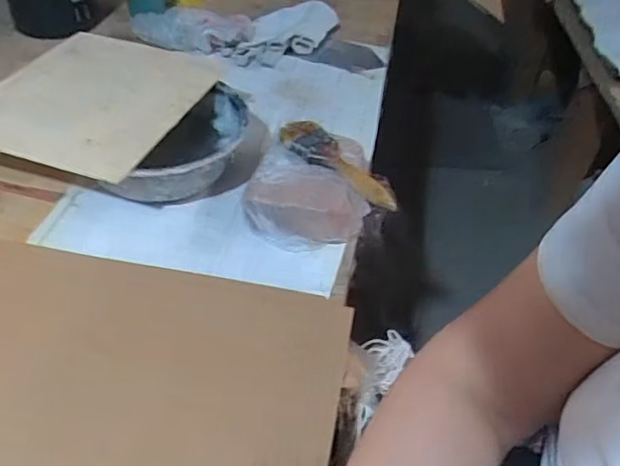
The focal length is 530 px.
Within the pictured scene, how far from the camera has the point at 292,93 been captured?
0.848m

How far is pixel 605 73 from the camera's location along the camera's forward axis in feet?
4.412

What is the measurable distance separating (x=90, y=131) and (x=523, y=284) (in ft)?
1.632

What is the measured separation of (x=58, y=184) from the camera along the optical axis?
0.674 m

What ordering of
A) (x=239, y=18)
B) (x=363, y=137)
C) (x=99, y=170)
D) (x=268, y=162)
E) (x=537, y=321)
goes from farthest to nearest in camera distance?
(x=239, y=18) → (x=363, y=137) → (x=268, y=162) → (x=99, y=170) → (x=537, y=321)

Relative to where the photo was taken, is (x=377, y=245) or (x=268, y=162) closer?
(x=268, y=162)

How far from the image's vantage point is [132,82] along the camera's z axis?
2.246ft

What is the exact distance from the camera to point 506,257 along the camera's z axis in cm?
164.8

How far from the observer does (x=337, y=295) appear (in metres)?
0.557

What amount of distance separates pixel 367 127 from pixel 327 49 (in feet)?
0.715

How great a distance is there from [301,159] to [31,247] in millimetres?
319

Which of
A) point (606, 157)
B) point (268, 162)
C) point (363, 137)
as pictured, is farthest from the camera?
point (606, 157)

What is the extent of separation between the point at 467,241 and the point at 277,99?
1020 mm

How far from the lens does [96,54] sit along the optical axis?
73.0 centimetres

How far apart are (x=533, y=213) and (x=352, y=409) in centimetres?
127.0

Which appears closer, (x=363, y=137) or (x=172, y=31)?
(x=363, y=137)

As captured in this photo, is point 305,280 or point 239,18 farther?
point 239,18

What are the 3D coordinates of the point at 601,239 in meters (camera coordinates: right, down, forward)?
(0.159, 0.003, 0.289)

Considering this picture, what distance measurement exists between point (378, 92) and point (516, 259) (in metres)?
1.015

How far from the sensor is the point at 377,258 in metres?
1.580

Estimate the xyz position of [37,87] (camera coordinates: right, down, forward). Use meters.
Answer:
(-0.339, -0.181, 0.658)

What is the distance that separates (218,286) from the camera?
0.558 meters

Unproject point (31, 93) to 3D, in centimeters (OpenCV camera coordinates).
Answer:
(-34.4, -17.2, 65.4)
